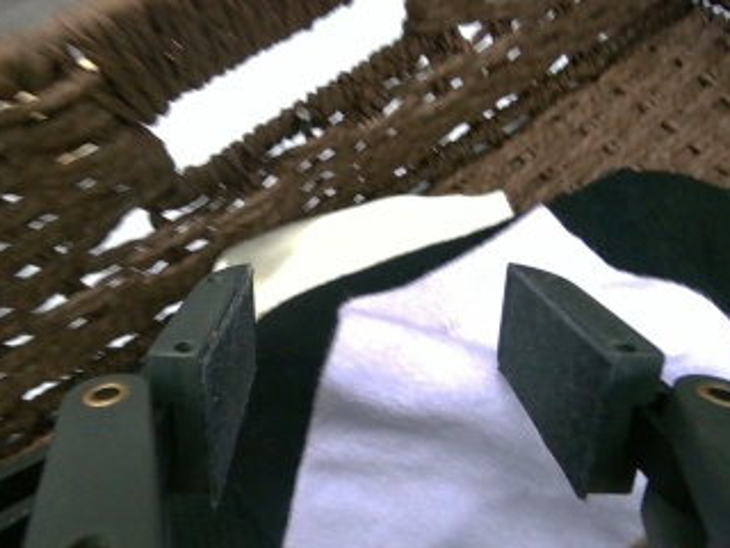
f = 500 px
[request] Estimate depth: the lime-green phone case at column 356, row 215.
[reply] I can't spot any lime-green phone case.
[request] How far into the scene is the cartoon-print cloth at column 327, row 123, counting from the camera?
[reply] I don't see a cartoon-print cloth.
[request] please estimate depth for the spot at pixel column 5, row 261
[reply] approx. 115mm
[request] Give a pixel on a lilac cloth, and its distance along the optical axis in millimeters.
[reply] column 480, row 455, 115mm
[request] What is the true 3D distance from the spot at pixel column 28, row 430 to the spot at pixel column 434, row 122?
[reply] approx. 177mm
